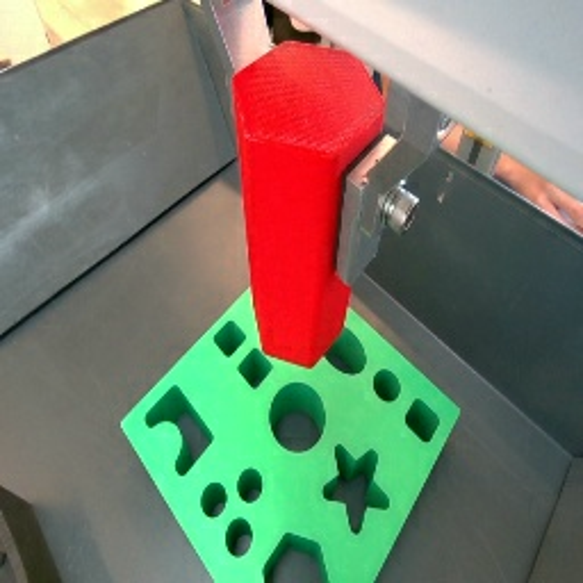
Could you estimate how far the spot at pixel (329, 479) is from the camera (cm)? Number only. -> 30.4
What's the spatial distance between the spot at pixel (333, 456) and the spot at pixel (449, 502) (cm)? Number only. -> 12.7
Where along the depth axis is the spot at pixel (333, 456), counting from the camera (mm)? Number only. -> 313
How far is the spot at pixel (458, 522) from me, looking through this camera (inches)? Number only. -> 13.1
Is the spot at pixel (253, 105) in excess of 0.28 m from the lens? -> No.
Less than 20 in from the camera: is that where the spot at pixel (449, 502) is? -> Yes.
